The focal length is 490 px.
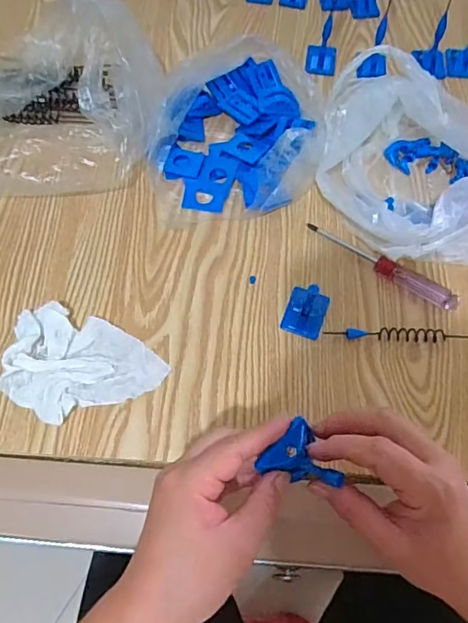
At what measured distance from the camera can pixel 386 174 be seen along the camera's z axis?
1.670 feet

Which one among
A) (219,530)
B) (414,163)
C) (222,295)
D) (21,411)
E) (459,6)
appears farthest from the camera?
(459,6)

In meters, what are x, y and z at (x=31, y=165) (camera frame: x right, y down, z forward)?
(-0.212, -0.153, 0.511)

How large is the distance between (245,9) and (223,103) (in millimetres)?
185

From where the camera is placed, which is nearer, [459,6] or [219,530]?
[219,530]

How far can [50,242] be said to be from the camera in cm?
46.9

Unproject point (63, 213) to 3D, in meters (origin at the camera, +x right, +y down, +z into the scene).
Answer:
(-0.169, -0.097, 0.485)

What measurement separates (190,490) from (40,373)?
0.19 metres

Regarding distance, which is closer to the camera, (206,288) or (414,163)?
(206,288)

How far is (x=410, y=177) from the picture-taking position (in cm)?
50.8

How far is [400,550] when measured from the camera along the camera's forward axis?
27.7 centimetres

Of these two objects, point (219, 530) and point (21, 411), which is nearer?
point (219, 530)

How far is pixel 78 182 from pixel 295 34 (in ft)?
1.10

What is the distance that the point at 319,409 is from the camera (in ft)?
1.31

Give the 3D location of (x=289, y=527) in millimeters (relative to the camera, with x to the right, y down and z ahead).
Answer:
(42, 162, 367)

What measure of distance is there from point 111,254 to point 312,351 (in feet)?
0.68

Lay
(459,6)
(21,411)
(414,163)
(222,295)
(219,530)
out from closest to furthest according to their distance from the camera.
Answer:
(219,530) < (21,411) < (222,295) < (414,163) < (459,6)

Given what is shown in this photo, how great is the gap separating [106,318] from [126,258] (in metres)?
0.06

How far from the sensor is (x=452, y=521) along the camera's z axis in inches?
10.48

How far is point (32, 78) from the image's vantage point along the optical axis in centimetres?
51.4

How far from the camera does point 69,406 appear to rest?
39.1 centimetres

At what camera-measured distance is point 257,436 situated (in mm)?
298

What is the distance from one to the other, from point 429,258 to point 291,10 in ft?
1.28
